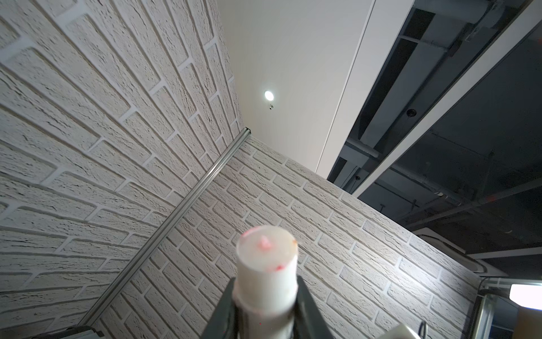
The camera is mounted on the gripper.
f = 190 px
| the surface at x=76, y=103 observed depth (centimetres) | 35.5 |
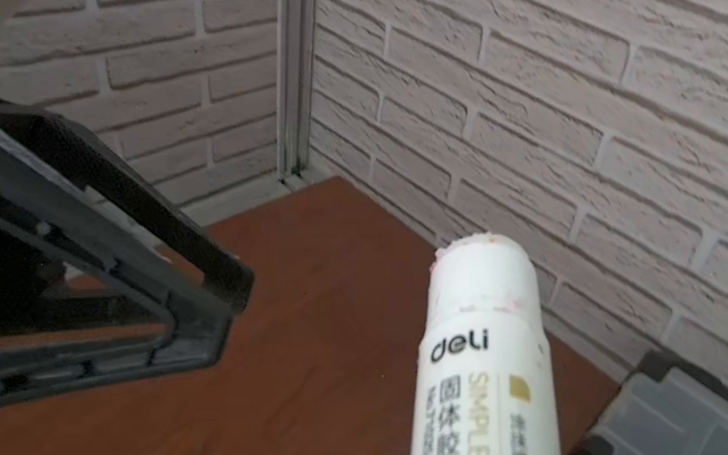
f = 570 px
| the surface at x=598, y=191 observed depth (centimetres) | 58.7 |
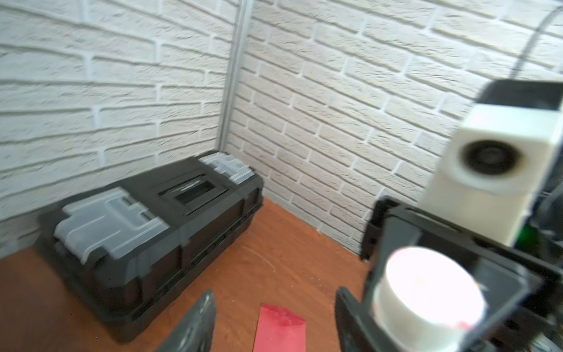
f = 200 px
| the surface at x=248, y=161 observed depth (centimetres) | 82.0 |
